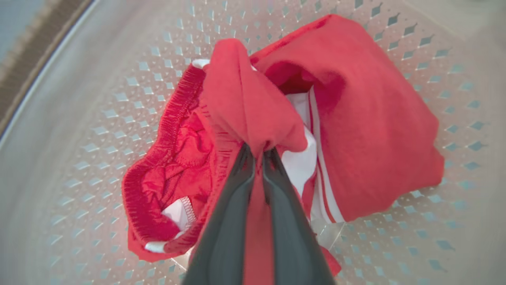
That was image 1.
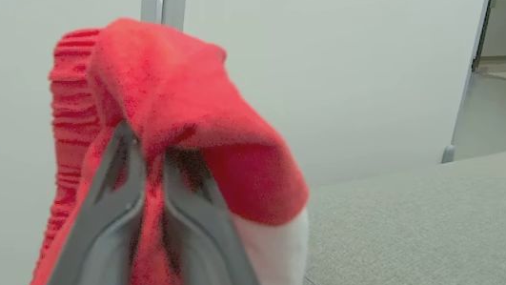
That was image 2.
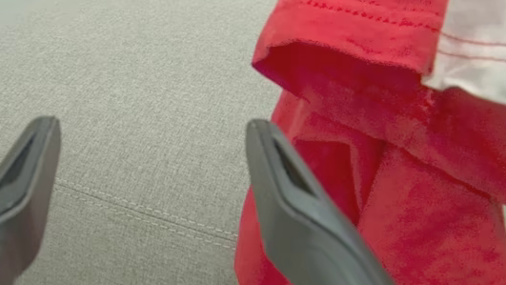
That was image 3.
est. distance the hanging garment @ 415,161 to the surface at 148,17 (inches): 17.2
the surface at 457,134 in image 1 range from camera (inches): 5.2
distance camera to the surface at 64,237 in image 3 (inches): 12.7
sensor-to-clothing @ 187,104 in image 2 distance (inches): 3.2
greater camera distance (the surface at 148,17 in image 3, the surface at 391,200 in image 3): surface at 148,17 in image 3
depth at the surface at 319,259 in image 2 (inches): 23.0
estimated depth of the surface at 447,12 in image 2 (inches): 50.3
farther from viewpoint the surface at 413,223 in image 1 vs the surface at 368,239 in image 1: surface at 368,239 in image 1
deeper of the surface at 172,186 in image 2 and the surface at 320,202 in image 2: surface at 320,202 in image 2
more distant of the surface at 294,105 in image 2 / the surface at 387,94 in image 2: surface at 387,94 in image 2
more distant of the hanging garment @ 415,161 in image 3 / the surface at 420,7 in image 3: hanging garment @ 415,161 in image 3
